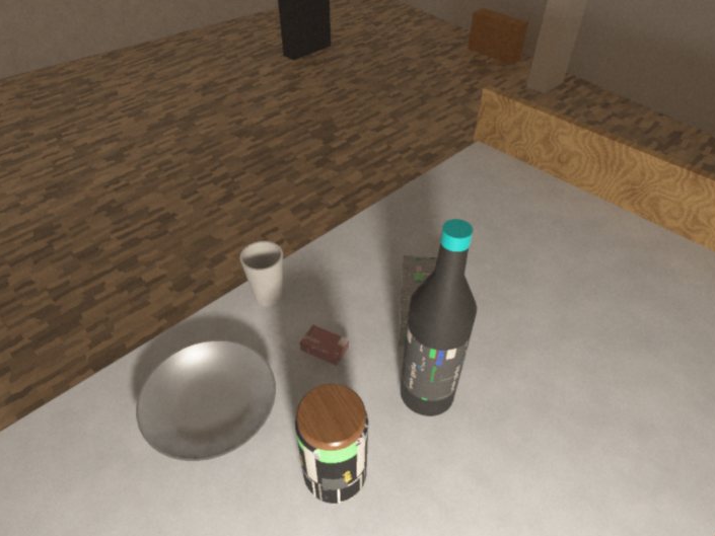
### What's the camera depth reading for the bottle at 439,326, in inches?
22 in

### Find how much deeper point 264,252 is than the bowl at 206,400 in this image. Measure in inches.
4 in

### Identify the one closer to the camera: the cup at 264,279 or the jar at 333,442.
the jar

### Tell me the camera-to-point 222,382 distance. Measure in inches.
29 in

